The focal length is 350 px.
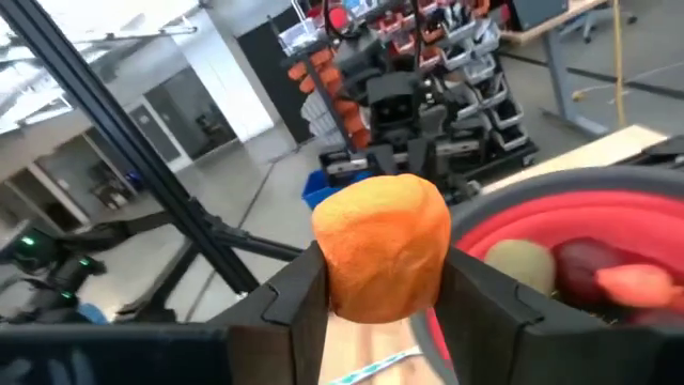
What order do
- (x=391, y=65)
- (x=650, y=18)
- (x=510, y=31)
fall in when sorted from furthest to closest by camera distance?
(x=650, y=18)
(x=510, y=31)
(x=391, y=65)

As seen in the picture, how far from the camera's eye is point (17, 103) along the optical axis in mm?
4285

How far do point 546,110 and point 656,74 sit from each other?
26.10 inches

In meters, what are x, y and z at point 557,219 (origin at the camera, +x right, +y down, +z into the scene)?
(0.166, 0.020, 0.265)

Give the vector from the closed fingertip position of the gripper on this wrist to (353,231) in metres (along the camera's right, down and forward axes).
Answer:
(-0.008, -0.009, -0.020)

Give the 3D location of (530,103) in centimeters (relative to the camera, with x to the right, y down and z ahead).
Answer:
(152.1, -73.7, 278.0)

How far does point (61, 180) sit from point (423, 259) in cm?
579.9

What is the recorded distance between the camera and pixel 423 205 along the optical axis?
9.0 centimetres

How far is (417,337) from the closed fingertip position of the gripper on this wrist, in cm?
12.1

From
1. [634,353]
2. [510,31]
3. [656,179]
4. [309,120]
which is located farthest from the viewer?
[309,120]

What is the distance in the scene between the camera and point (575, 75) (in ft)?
9.279

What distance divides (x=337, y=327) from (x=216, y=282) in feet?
8.473

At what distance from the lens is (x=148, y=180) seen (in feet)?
1.622

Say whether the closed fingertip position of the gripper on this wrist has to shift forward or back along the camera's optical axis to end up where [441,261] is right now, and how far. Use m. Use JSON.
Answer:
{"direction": "back", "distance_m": 0.019}

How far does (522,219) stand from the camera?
27.6cm

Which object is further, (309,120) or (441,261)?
(309,120)

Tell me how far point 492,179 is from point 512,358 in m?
2.266

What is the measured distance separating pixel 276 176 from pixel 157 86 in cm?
225.4

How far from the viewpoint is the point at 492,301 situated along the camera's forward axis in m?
0.067

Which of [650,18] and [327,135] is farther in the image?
[650,18]

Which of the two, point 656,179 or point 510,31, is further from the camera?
point 510,31

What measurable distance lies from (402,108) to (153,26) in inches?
198.65

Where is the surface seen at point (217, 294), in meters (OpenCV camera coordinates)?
(-0.990, 0.791, 2.697)

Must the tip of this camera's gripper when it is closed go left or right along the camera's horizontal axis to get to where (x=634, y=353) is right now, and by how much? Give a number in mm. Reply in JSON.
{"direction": "right", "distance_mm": 22}

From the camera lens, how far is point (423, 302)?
0.094 m

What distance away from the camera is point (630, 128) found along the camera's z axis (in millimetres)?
629

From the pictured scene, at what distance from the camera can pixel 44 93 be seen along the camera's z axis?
4324mm
